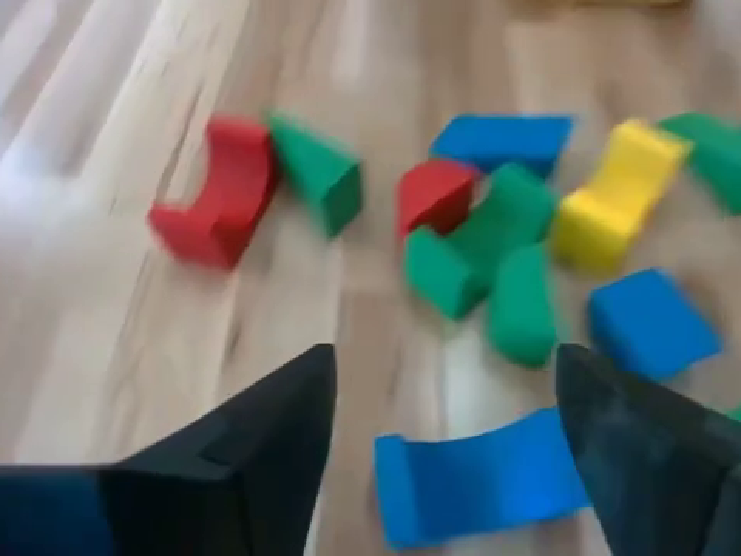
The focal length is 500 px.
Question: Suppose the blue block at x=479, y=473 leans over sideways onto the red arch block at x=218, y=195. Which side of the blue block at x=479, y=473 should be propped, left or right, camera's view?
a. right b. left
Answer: b

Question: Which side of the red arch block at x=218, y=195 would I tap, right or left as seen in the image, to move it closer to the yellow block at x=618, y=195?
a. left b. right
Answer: a

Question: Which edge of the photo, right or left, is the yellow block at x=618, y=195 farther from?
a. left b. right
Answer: a

